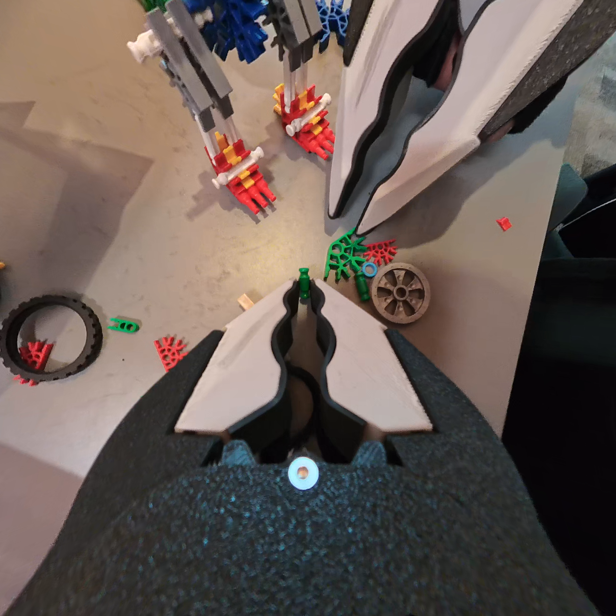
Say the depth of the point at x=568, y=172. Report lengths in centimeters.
58 cm
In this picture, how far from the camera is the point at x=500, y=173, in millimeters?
182 mm
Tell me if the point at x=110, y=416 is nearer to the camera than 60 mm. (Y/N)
N
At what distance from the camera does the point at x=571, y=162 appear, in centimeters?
136 cm
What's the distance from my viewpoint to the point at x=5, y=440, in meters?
0.13 m
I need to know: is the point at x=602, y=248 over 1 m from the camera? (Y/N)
N
